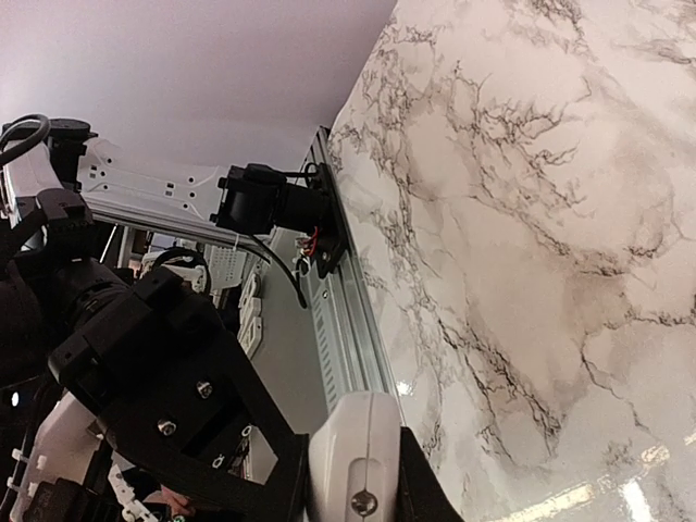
> what is distance of the spot at (548, 126) to the camera
In cm, please. Just the number.
19.9
> Camera-wise, the spot at (375, 454) or the spot at (385, 188), which is closer?
spot at (375, 454)
> For this image, determine the depth of the spot at (636, 286). In cm, please. Just the number.
13.5
> Need depth of the spot at (115, 186) from the camera. In cm, please. Just the number.
39.4
> Check whether the spot at (370, 119) lies at a greater depth than the spot at (430, 233). (yes/no)
Yes
